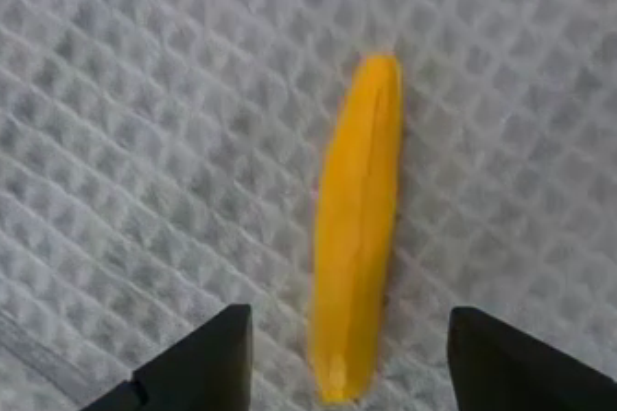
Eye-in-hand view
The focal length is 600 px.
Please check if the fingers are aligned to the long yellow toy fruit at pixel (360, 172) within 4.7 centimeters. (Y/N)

Y

